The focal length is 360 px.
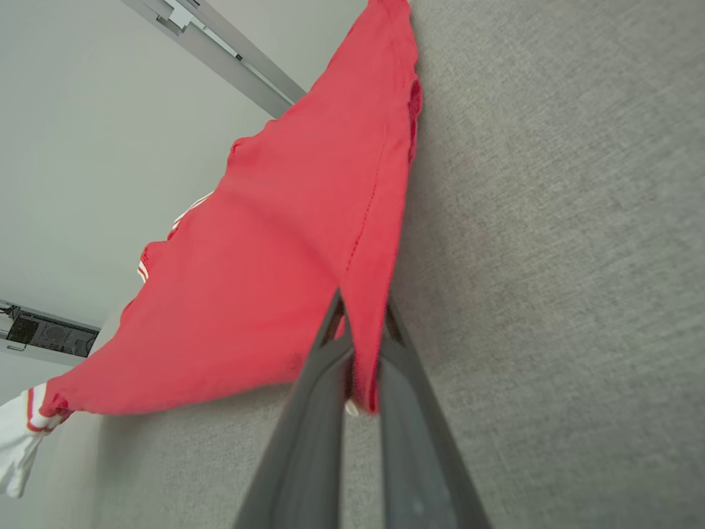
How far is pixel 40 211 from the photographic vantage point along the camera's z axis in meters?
0.796

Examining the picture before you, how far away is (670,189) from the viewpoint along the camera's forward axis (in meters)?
0.101

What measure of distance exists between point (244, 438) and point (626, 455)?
0.538 feet

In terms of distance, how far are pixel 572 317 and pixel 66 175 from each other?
934mm

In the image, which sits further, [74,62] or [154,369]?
[74,62]

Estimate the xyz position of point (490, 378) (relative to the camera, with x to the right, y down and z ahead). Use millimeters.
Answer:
(44, 36, 116)

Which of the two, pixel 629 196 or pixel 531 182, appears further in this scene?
pixel 531 182

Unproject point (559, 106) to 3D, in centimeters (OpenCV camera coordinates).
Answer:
(7.9, -6.0, 13.6)

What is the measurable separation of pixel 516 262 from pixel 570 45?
3.78 inches

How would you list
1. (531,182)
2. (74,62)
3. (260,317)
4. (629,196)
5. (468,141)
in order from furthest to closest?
1. (74,62)
2. (260,317)
3. (468,141)
4. (531,182)
5. (629,196)

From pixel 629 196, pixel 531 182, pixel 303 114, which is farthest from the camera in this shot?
pixel 303 114

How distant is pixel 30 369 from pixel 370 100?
1.101 metres

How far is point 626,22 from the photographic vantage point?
130 millimetres

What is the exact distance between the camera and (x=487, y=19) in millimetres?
189

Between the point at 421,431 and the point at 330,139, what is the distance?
189 mm

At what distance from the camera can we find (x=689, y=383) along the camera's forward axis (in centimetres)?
8.4

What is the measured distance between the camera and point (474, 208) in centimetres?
14.4

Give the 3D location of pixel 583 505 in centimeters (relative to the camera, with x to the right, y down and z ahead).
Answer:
(5.8, 6.1, 8.9)

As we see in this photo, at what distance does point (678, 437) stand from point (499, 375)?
4.4cm

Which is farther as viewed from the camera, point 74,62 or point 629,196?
point 74,62

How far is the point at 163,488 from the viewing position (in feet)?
0.735

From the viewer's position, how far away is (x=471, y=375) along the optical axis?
120 mm

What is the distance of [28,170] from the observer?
0.713 metres
